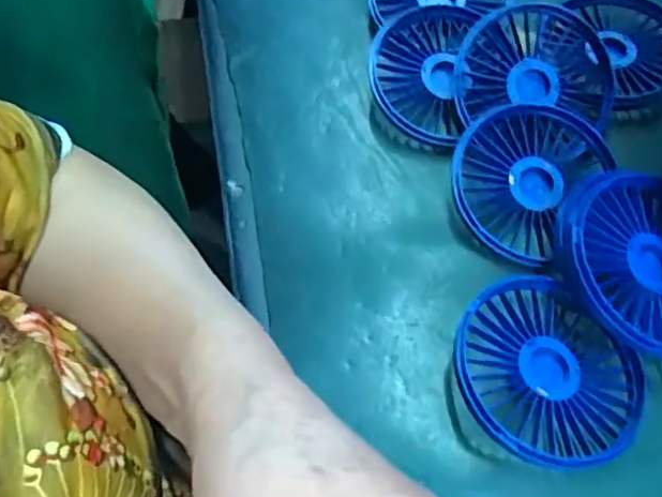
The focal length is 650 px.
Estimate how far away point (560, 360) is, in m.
0.288
